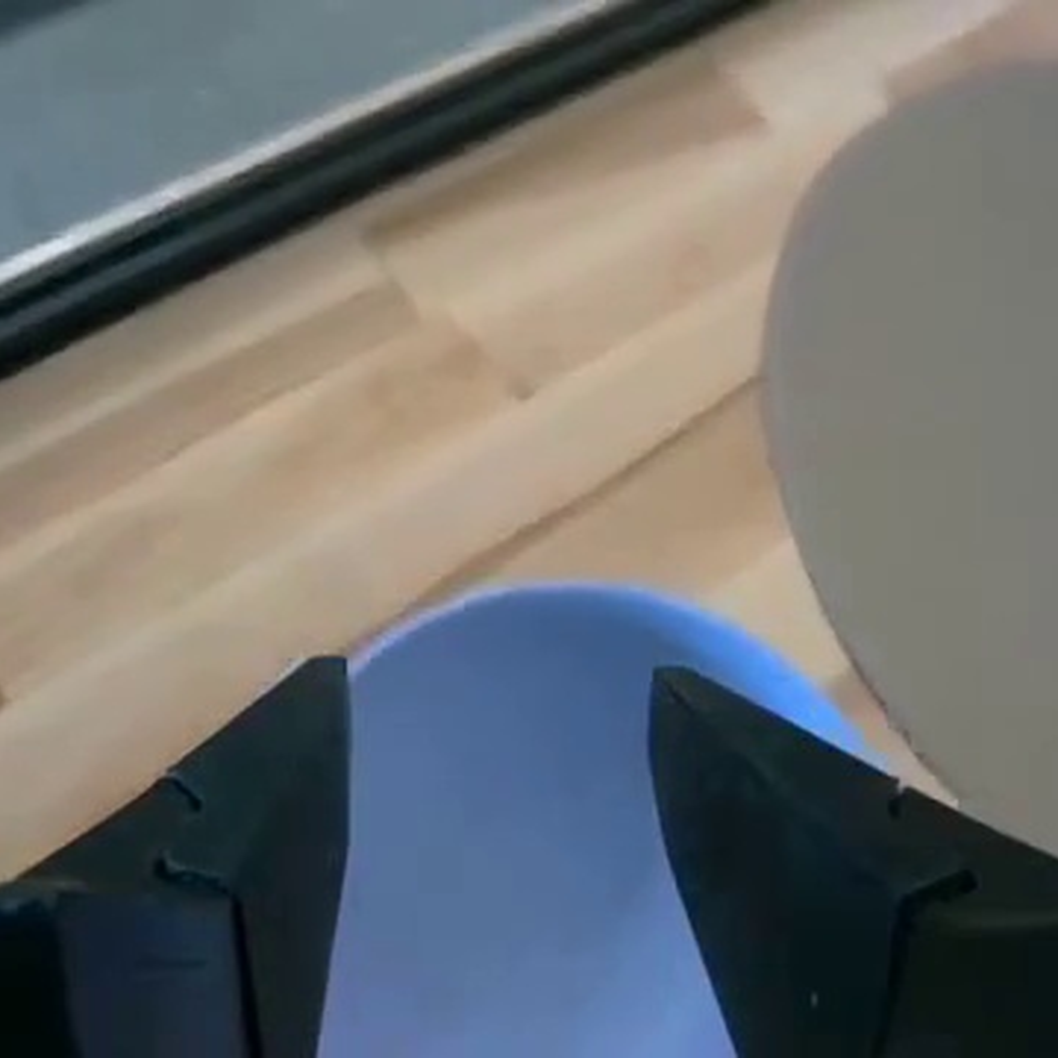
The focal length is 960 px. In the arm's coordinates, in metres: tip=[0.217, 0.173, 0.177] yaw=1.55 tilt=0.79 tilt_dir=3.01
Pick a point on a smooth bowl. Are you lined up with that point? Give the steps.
Smooth bowl: at (504, 794)
Going straight down, the gripper lands at: (404, 853)
Error right in the picture: about 0.025 m
Error up in the picture: about 0.015 m
Picture right, in the arm's axes = (cos(yaw), sin(yaw)) = (cos(1.55), sin(1.55)) = (0.021, 1.000)
Picture up, in the arm's axes = (-sin(yaw), cos(yaw)) = (-1.000, 0.021)
Move = error right * picture right + error up * picture up = 0.025 * (0.021, 1.000) + 0.015 * (-1.000, 0.021) = (-0.014, 0.025) m
Target = tip + move = (0.217, 0.173) + (-0.014, 0.025) = (0.203, 0.198) m
Distance to move = sqrt((-0.014)^2 + 0.025^2) = 0.029 m
Lined up (within 0.02 m)? 0.029 >= 0.02, so no
